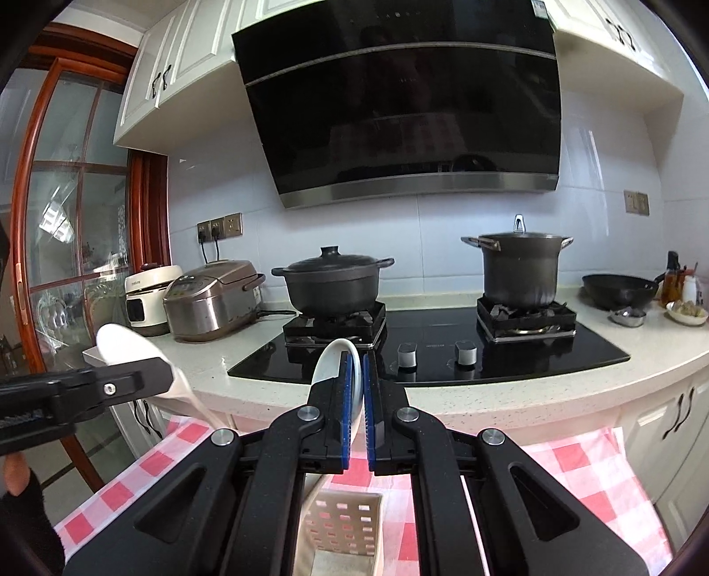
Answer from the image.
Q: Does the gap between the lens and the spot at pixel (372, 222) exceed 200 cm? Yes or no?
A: no
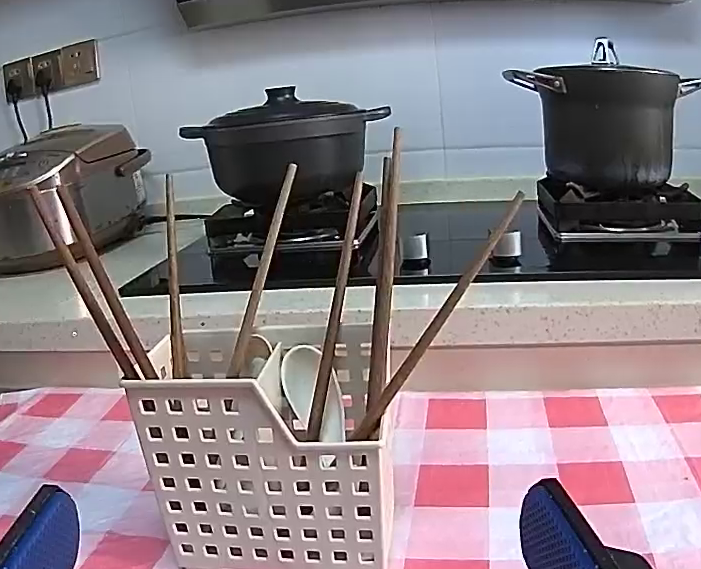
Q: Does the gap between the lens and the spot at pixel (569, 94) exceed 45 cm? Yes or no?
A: yes
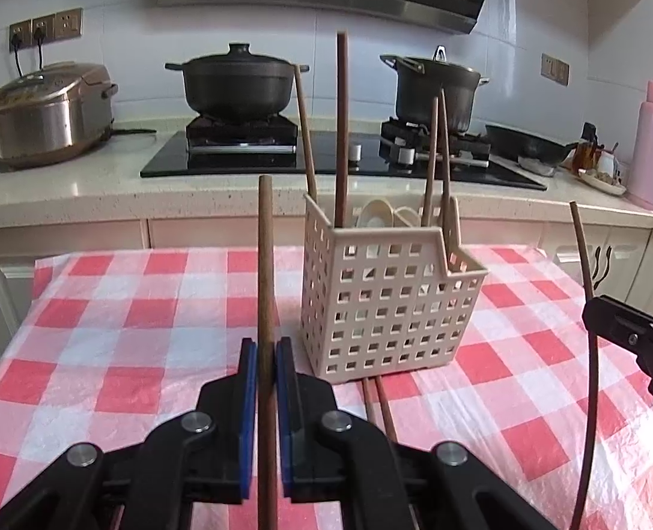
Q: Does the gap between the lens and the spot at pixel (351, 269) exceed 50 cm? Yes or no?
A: no
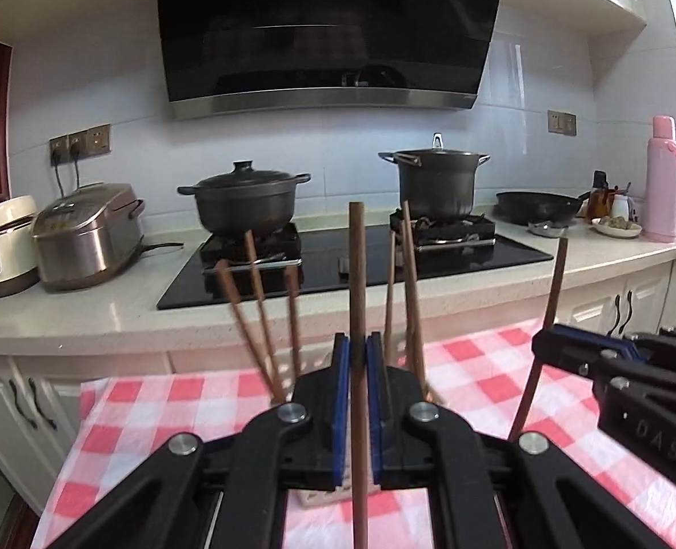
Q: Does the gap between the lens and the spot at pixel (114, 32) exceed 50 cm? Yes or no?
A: yes
